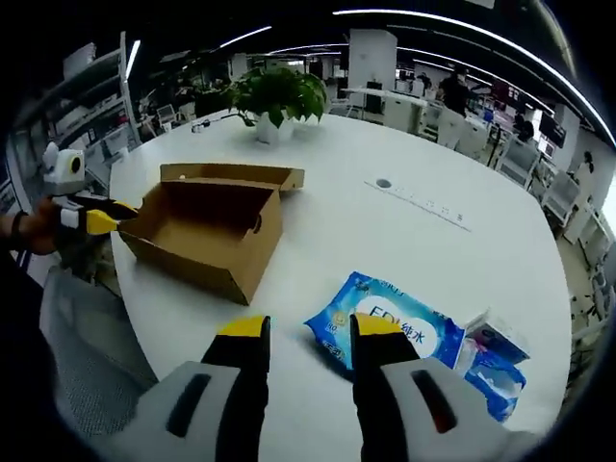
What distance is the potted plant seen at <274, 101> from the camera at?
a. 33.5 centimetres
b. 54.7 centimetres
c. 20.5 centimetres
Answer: b
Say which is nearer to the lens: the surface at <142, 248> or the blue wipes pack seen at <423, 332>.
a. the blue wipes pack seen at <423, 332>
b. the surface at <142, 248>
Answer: a
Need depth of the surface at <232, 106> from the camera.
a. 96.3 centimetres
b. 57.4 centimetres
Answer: b
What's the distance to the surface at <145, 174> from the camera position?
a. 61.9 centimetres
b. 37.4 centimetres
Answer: a
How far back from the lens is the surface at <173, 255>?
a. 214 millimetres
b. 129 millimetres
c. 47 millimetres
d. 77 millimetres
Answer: a
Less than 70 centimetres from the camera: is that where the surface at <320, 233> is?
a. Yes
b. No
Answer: a
